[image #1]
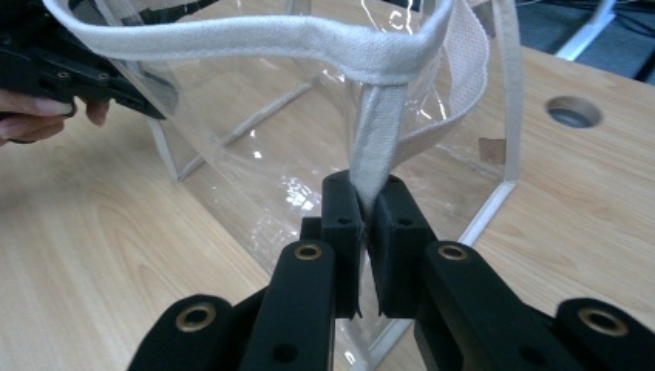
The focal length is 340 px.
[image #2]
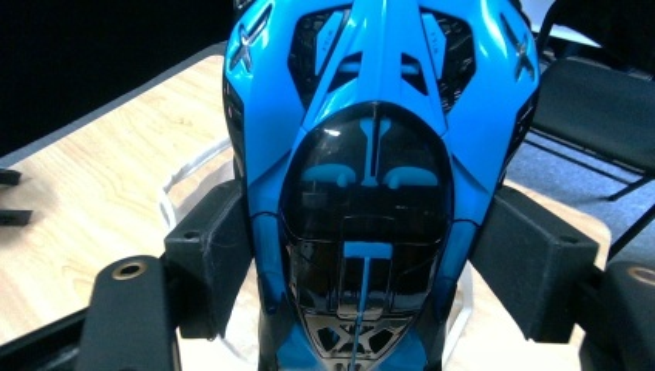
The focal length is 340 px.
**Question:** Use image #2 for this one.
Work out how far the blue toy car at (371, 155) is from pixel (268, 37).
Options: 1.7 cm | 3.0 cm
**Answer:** 3.0 cm

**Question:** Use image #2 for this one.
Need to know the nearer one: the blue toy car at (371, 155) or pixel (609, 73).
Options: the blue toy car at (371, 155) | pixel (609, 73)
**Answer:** the blue toy car at (371, 155)

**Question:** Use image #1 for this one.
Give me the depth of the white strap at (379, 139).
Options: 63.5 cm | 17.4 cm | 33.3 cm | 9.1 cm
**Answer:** 9.1 cm

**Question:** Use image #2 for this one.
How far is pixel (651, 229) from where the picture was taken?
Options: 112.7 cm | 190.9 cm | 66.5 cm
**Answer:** 112.7 cm

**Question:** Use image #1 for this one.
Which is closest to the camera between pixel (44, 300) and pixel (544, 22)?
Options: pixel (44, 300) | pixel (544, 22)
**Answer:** pixel (44, 300)

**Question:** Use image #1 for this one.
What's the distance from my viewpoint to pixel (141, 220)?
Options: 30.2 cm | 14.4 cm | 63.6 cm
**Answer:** 30.2 cm

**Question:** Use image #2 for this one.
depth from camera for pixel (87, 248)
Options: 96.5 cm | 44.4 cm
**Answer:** 44.4 cm

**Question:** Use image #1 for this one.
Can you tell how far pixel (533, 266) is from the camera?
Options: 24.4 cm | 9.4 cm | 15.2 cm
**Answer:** 24.4 cm

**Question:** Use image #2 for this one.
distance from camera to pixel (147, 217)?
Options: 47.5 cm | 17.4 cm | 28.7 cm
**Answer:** 47.5 cm

